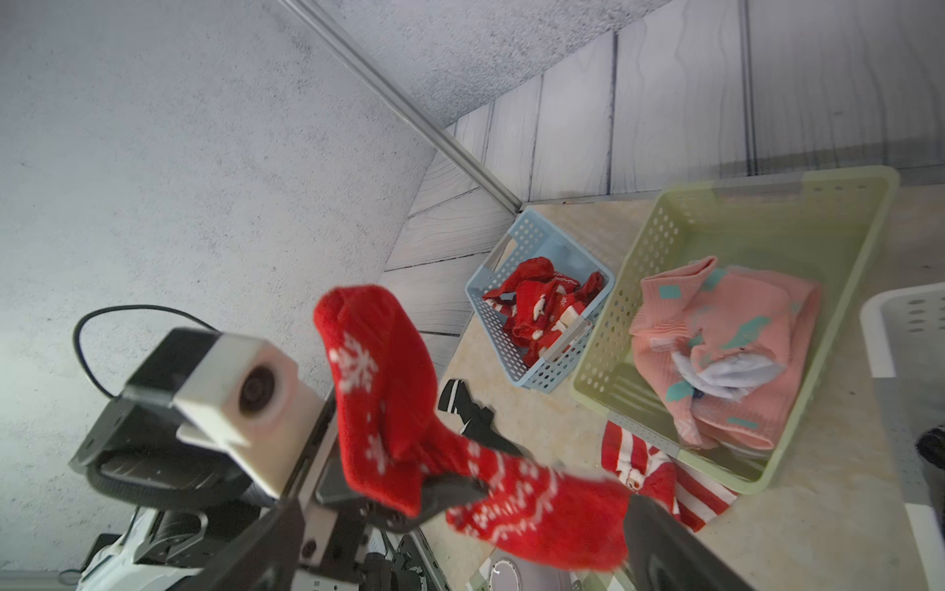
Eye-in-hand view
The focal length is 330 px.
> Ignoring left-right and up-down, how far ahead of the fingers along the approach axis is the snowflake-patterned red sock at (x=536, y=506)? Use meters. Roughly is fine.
0.03 meters
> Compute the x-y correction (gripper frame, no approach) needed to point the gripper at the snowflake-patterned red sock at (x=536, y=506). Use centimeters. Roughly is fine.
3 centimeters to the right, then 5 centimeters down
